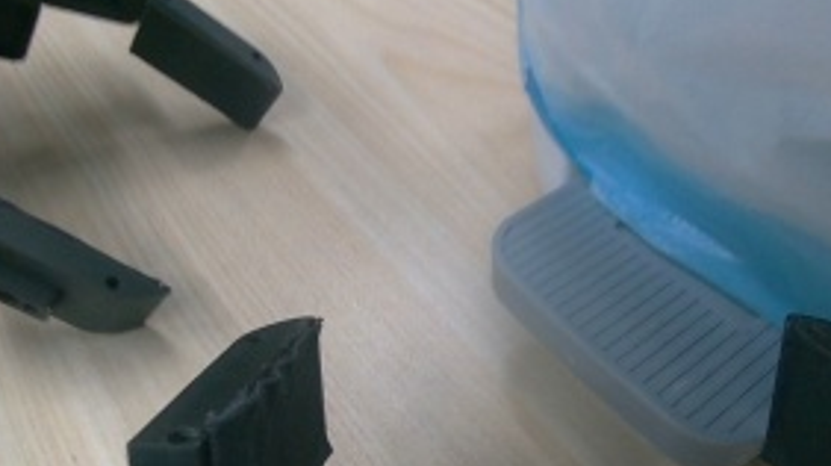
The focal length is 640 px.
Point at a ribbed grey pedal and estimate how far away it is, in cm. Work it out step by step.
Position in the image: (655, 340)
Endpoints: (593, 386), (681, 268)
Size in pixels = √((681 − 593)² + (386 − 268)²) = 147 px
Physical size ≈ 3.2 cm
Distance = focal length × physical size / size in pixels = 640 × 3.2 / 147 = 13.9 cm
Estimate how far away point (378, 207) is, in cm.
18.8
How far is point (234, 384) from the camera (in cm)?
7.2
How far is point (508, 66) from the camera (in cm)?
22.8
